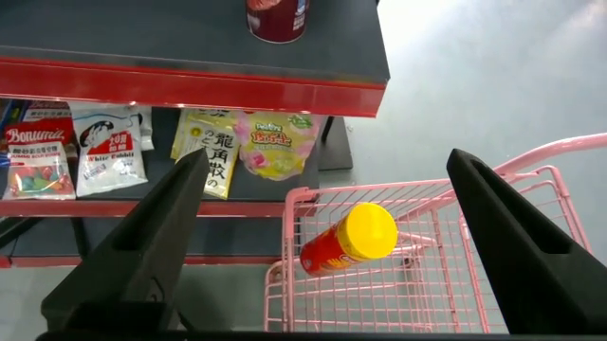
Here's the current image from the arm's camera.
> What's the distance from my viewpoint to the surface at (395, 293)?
about 111.3 cm
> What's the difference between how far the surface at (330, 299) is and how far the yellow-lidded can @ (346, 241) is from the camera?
about 69.5 cm
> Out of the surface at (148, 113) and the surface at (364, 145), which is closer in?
the surface at (148, 113)
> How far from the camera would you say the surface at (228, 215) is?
about 70.1 cm
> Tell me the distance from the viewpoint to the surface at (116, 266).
about 7.4 cm
